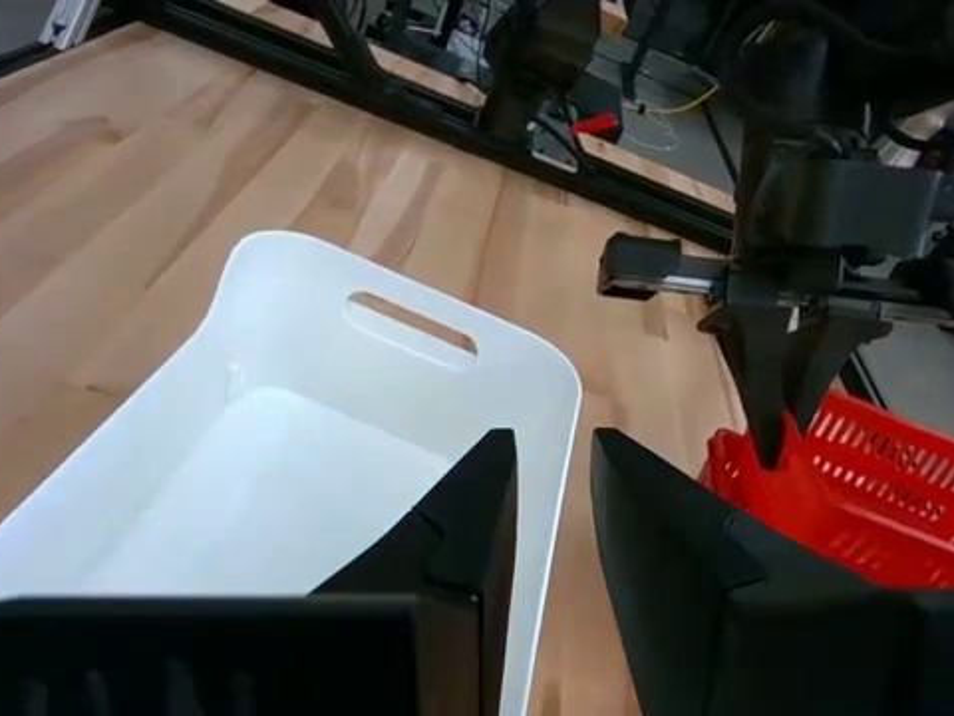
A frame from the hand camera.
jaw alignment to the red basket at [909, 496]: Right: 21cm, then down: 14cm
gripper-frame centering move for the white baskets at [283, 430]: Left: 11cm, then down: 8cm
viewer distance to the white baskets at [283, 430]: 29cm
